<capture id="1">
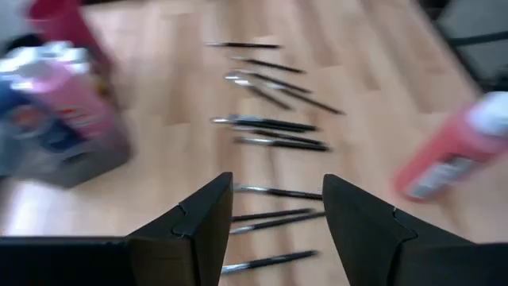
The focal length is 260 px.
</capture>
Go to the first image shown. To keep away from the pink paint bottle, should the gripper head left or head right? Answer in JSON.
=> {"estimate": "left"}
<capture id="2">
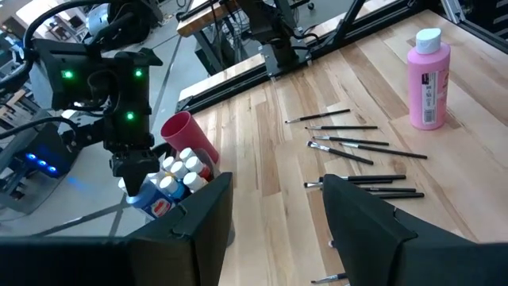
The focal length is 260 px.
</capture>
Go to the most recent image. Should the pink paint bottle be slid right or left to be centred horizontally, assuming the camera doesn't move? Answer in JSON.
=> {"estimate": "left"}
